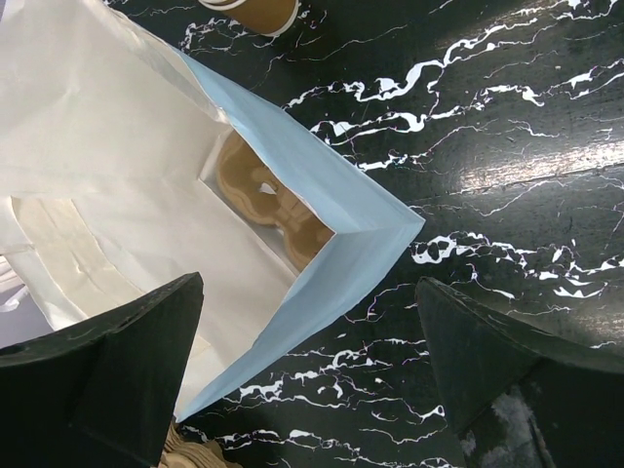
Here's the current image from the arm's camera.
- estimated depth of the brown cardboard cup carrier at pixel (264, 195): 422mm.
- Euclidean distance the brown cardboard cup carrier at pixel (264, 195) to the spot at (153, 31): 283mm.
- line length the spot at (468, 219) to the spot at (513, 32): 172mm.
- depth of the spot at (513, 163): 343mm.
